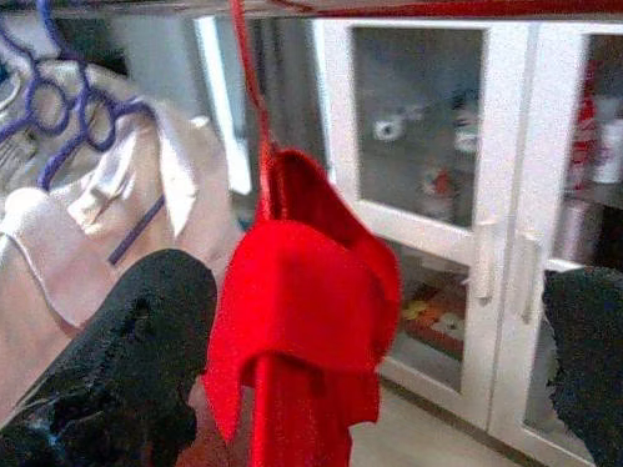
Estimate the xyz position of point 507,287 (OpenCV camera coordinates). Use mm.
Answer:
(316, 87, 801)

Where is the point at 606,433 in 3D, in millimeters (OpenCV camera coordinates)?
(48, 33, 80)

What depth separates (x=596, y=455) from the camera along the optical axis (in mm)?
82

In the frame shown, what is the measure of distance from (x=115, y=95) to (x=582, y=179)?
0.618 meters

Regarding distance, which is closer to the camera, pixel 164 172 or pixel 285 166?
pixel 285 166

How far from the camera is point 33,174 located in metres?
0.378

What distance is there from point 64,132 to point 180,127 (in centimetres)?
8.2

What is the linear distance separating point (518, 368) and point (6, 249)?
0.806 metres

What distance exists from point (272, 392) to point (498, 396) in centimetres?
86.3

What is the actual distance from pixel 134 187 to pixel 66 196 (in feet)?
0.145

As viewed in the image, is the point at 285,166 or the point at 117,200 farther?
the point at 117,200

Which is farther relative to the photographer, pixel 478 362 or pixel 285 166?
pixel 478 362

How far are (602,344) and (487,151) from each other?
0.709 meters

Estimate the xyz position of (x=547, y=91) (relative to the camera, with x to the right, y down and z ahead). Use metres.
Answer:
(0.312, -0.188, 0.653)

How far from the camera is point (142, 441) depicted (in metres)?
0.068

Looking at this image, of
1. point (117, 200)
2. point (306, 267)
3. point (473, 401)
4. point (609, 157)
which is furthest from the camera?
point (473, 401)

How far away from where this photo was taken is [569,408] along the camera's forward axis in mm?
90

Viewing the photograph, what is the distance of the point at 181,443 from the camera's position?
0.249 feet

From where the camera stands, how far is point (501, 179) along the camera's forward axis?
2.443 ft

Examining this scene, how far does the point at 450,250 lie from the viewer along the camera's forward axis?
0.866m

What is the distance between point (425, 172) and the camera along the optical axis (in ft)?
3.006

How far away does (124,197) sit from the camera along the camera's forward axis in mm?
375

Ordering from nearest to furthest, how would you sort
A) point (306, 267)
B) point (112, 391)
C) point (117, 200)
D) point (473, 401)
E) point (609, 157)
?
point (112, 391) → point (306, 267) → point (117, 200) → point (609, 157) → point (473, 401)
